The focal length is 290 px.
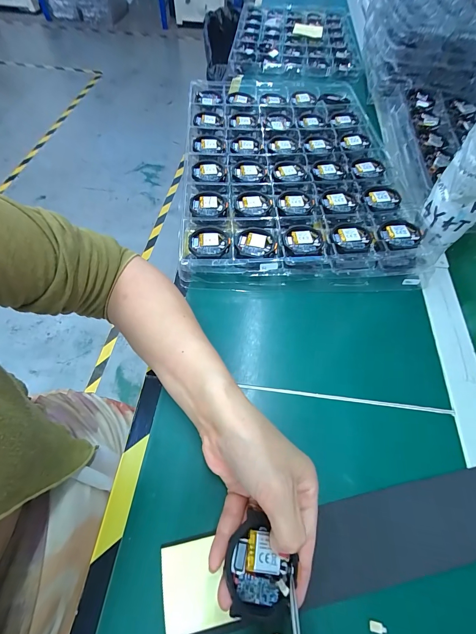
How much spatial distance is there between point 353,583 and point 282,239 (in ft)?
1.057

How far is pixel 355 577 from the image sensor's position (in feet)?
0.708

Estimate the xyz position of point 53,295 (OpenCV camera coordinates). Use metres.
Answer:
(-0.151, -0.018, 0.236)

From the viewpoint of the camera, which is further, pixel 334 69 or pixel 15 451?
pixel 334 69

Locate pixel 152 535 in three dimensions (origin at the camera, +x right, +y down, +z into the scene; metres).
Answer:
(-0.067, 0.171, 0.227)

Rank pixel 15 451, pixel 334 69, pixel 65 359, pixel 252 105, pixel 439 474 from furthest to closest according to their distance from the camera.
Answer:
pixel 65 359
pixel 334 69
pixel 252 105
pixel 439 474
pixel 15 451

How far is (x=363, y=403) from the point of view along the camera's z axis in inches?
10.99

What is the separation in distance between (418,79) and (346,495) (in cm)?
68.9

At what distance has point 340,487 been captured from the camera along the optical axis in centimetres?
24.3

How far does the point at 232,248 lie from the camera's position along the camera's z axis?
341 millimetres

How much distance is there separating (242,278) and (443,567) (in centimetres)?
29.9

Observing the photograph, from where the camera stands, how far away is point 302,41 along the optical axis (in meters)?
0.834

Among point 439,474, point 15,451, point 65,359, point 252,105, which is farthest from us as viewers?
point 65,359

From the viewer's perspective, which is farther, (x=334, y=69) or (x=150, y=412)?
(x=334, y=69)

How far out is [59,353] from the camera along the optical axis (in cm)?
110.8

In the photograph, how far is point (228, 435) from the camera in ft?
0.631

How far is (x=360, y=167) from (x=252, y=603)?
0.500m

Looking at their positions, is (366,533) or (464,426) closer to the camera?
(366,533)

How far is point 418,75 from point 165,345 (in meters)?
0.665

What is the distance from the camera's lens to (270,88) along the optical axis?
0.559m

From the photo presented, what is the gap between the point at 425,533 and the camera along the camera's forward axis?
0.744 feet

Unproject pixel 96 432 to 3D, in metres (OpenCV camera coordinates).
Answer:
(-0.189, 0.154, 0.387)

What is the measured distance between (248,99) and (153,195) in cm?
130.6
